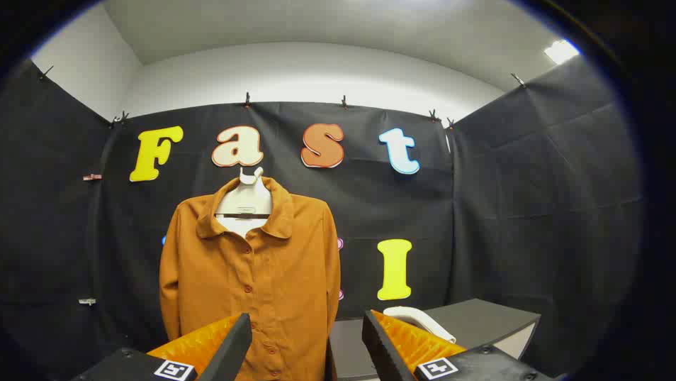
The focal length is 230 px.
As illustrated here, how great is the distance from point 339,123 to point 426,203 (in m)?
0.610

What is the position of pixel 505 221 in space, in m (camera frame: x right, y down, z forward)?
(0.773, 0.127, 0.848)

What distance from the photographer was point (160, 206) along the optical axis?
0.770 m

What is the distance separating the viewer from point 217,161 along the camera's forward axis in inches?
35.59

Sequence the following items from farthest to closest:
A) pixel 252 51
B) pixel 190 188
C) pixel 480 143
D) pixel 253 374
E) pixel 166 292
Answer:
pixel 252 51
pixel 480 143
pixel 190 188
pixel 166 292
pixel 253 374

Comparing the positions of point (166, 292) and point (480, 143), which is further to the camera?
point (480, 143)

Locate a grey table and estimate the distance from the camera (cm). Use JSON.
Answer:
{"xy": [473, 323], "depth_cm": 41.4}

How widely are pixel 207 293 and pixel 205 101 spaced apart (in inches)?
43.51

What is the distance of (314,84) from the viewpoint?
3.892 feet

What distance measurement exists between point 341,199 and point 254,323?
69.2cm

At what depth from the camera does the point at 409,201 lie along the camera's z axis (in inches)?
41.91

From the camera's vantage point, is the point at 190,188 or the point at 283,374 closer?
the point at 283,374

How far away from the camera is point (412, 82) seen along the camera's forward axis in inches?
54.72

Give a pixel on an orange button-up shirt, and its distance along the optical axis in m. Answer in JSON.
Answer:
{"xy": [249, 287], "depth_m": 0.425}

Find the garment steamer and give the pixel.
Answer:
(417, 321)

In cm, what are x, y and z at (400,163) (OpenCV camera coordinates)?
(30.3, -15.3, 108.9)

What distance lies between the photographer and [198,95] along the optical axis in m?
1.021

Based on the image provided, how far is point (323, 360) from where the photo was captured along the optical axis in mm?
371

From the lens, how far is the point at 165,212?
0.770 m

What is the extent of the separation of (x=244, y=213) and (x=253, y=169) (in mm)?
489

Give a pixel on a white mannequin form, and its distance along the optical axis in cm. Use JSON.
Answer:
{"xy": [247, 201], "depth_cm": 51.8}
